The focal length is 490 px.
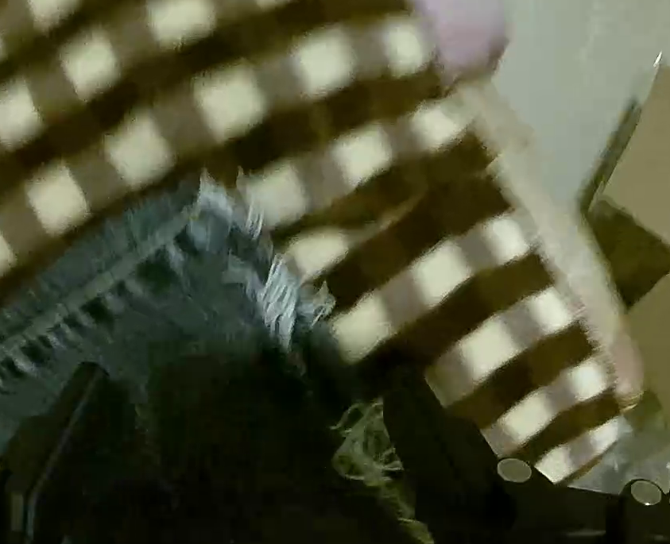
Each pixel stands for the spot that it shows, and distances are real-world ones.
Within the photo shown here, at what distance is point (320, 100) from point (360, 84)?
0.49 inches

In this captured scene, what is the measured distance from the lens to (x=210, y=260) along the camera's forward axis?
125 mm

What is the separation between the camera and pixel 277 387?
12.6 centimetres

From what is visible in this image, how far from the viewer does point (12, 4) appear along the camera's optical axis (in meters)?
0.114

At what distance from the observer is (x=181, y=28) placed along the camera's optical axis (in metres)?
0.123

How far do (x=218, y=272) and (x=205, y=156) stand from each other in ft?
0.104

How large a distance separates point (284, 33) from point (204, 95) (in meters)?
0.029

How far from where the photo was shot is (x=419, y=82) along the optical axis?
0.438 ft

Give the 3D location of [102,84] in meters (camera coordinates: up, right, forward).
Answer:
(0.054, -0.065, 0.121)

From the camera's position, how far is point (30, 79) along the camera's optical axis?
0.384 ft

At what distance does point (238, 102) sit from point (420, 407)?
91mm

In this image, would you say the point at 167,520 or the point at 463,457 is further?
the point at 167,520

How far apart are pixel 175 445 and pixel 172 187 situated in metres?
0.069

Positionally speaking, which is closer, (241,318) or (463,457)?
(463,457)

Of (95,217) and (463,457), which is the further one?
(95,217)

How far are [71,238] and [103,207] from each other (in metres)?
0.013

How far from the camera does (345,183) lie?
0.131 m

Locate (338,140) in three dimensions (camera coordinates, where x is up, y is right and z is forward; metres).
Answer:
(0.036, 0.002, 0.131)

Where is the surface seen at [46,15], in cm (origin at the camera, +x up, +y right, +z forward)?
(8.0, -8.6, 11.6)

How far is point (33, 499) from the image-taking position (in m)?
0.061

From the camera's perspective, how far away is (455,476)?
0.078 m
